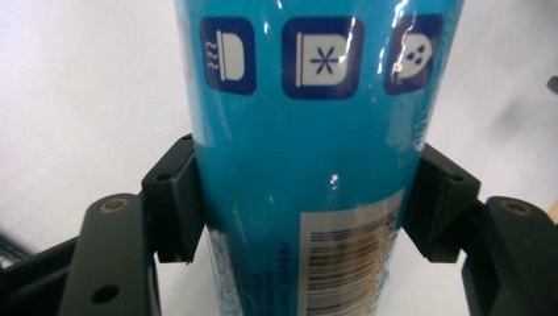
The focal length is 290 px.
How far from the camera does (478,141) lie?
7.69 inches

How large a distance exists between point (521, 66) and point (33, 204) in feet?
1.09

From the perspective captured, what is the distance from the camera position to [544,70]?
0.20m

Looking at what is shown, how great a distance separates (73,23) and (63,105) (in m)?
0.05

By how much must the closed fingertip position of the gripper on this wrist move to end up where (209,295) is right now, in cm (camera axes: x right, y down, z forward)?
(-5.5, 8.8, 7.6)

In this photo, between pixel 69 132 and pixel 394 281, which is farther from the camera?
pixel 394 281

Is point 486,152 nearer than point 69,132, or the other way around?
point 69,132

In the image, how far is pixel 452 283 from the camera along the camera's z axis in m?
0.20

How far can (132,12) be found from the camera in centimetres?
17.3

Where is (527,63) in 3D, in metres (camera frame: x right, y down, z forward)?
(0.171, -0.065, 0.196)

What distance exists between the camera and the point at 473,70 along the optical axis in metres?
0.19

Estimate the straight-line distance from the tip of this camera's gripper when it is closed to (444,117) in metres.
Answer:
0.13

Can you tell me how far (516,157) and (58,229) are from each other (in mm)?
307

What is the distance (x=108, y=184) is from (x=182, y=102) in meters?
0.07

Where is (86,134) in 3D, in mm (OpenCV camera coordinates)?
(-118, -14, 174)

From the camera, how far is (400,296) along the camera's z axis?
19.8 cm

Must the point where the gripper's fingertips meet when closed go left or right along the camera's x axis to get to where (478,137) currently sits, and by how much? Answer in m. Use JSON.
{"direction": "right", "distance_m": 0.127}

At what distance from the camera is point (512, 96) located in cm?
19.6

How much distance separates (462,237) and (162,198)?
8.0 cm

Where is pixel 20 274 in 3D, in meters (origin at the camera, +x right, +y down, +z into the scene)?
(-0.056, 0.025, 0.061)

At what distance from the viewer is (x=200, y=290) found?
18.6 centimetres

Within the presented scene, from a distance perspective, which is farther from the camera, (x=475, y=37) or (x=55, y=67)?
(x=475, y=37)

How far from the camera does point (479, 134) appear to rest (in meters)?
0.20

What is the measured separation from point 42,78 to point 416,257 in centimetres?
26.6

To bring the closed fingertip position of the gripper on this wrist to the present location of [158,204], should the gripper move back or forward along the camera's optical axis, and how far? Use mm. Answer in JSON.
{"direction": "back", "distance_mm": 39}
